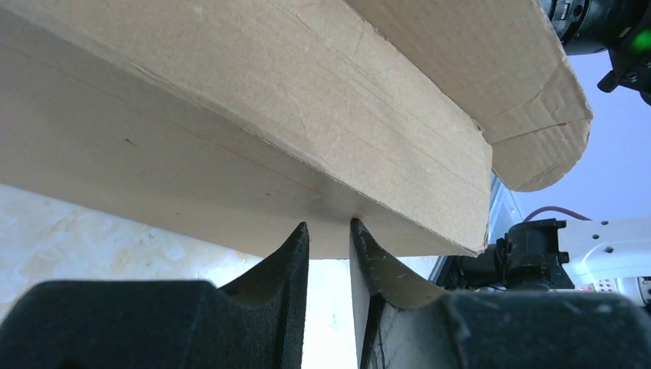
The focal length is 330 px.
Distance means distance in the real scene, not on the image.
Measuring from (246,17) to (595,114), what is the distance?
68.8 cm

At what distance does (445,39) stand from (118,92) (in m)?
0.12

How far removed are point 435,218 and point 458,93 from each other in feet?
0.20

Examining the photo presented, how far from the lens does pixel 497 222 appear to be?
652mm

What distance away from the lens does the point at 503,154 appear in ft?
0.62

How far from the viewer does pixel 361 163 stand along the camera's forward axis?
0.12 m

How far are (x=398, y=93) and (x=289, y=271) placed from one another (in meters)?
0.09

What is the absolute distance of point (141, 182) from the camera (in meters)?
0.15

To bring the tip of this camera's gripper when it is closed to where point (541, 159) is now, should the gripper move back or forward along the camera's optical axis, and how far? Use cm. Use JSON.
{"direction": "forward", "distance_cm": 3.2}

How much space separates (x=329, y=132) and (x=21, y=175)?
168mm

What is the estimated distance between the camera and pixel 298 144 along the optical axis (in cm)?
10.5

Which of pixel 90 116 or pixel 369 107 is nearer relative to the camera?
pixel 90 116

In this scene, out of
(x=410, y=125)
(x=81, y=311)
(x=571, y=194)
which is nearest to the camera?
(x=81, y=311)

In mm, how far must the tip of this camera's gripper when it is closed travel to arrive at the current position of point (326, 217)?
6

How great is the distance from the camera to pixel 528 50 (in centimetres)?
12.9

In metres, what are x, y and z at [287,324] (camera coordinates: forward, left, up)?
(0.085, 0.011, -0.036)

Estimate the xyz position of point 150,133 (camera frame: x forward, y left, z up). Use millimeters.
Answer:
(105, 58, 16)

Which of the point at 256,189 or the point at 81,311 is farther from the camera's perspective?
the point at 256,189

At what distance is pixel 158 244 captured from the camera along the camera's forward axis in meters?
0.23

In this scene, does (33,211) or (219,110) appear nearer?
(219,110)

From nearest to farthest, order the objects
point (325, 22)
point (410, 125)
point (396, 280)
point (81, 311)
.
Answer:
point (81, 311)
point (396, 280)
point (325, 22)
point (410, 125)

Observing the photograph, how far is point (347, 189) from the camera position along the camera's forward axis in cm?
12.0

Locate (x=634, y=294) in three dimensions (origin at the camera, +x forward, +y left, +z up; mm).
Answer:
(356, -329, -118)

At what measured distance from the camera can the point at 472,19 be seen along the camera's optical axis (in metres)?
0.12

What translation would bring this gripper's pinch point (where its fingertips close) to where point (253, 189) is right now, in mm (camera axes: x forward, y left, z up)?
(-13, 32, 17)

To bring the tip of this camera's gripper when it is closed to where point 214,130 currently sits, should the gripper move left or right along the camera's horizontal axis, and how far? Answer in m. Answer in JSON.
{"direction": "left", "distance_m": 0.034}

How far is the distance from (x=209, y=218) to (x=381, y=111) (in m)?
0.12
